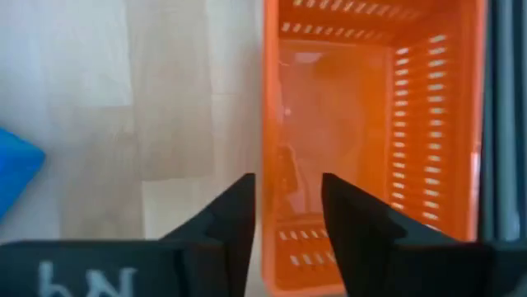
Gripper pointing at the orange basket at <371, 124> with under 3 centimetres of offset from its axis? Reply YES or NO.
NO
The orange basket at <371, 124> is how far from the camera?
I'd say 18.1 centimetres.
